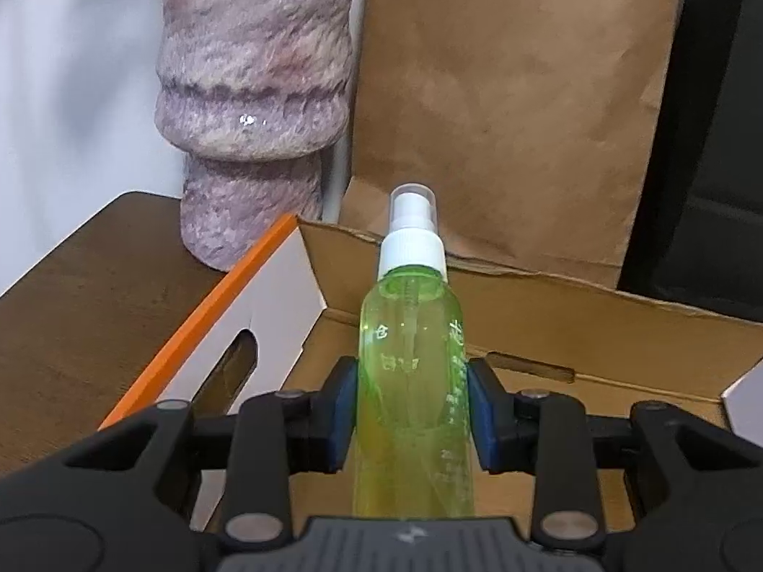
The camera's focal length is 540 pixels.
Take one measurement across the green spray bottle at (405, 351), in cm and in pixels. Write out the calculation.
Physical size ≈ 2.9 cm
Edge pixels: (358, 351), (465, 351)
Apparent size = 465 − 358 = 107 px
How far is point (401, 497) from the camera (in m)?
0.113
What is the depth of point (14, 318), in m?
0.289
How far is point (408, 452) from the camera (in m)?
0.120
